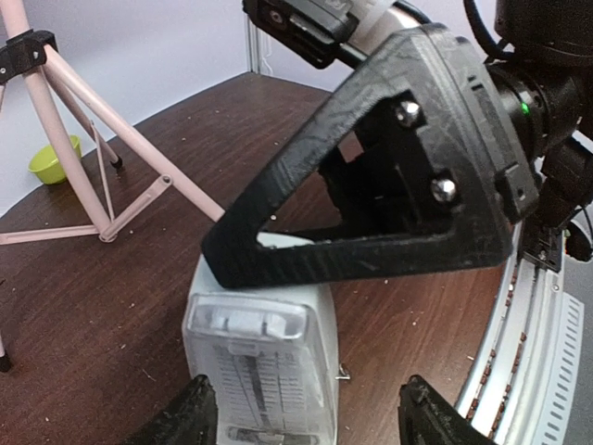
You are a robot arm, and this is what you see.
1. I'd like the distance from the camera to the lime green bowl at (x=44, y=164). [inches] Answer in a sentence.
Its depth is about 17.3 in.
